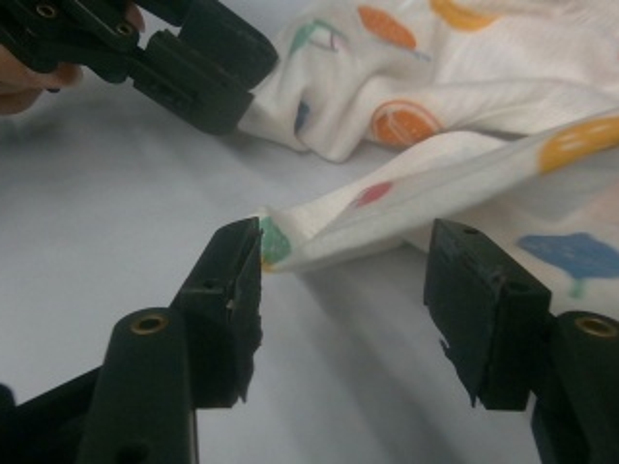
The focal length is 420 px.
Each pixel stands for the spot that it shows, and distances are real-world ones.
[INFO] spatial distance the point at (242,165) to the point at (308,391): 0.105 metres
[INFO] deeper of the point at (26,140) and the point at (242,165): the point at (26,140)
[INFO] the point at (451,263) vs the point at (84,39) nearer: the point at (451,263)
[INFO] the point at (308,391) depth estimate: 0.137 metres
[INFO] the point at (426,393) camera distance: 0.131 metres
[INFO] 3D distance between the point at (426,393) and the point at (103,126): 0.207 metres
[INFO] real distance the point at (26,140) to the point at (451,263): 0.245 metres
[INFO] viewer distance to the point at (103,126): 0.227 metres
